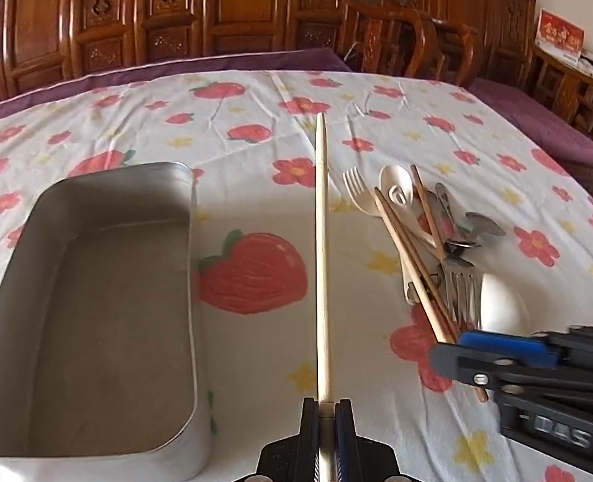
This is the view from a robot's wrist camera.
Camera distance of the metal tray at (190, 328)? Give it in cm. 16.5cm
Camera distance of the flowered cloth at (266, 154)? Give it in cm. 39.0cm
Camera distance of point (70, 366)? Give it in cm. 19.6cm
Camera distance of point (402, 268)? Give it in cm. 26.7cm
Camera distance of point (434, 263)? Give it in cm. 28.0cm
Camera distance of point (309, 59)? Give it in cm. 108.5cm
